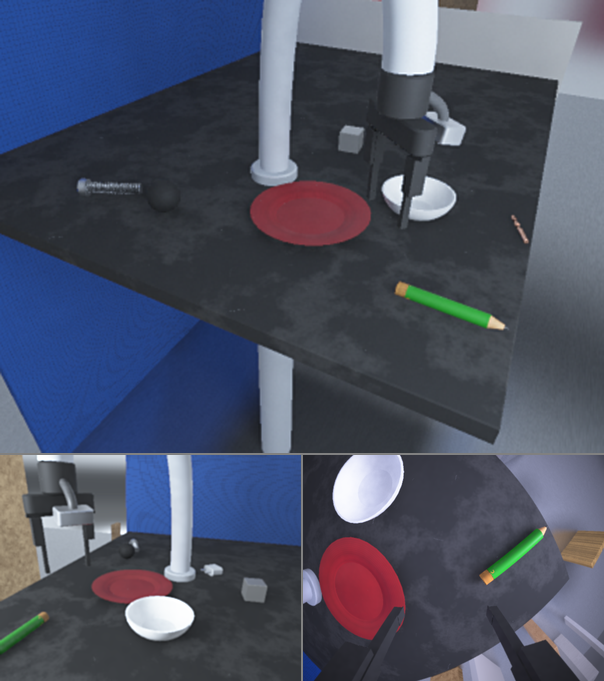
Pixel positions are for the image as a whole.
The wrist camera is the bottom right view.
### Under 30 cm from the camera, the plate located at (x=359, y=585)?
Yes.

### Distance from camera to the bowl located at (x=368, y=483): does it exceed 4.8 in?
Yes.

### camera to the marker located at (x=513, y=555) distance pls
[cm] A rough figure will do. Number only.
18

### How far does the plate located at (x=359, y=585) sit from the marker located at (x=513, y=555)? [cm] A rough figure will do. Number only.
26

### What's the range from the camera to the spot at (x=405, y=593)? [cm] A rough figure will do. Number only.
21

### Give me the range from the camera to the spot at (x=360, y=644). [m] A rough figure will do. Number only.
0.24

